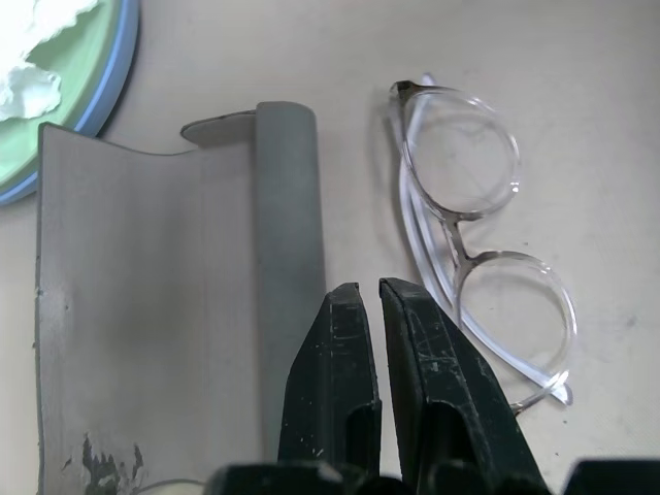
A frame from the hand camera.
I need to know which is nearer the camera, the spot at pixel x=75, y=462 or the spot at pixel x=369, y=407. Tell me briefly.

The spot at pixel x=369, y=407 is the nearer one.

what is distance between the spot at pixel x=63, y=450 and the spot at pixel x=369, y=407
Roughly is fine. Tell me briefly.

Best guess: 144 mm.

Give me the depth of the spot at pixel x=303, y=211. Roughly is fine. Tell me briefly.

Depth: 150 mm.

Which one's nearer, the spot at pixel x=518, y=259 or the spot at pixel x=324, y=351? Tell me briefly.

The spot at pixel x=324, y=351 is nearer the lens.

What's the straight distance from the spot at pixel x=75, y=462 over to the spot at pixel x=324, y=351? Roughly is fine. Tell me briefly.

That's roughly 139 mm.

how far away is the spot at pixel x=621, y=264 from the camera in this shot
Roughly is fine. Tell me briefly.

It's roughly 140 mm from the lens.

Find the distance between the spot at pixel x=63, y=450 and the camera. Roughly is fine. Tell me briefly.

I'd say 147 mm.

